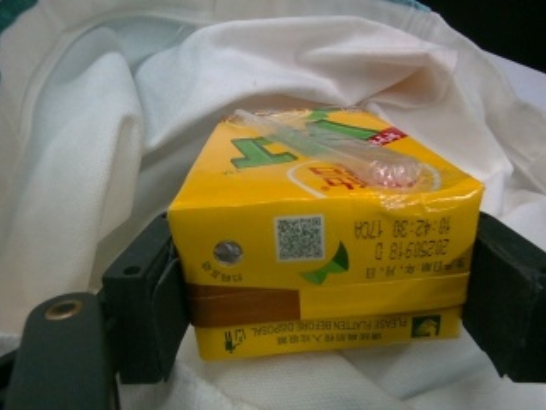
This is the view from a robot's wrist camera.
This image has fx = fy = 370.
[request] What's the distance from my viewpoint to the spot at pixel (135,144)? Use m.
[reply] About 0.151 m.
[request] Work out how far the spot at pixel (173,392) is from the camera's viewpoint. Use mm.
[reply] About 76 mm.
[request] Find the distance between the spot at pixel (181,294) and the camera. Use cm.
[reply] About 8.0 cm.
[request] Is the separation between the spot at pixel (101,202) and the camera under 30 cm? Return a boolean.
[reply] True
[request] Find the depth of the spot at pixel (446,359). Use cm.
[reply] About 8.4 cm.
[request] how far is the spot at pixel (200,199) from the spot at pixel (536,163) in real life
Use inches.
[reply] About 7.1 in.
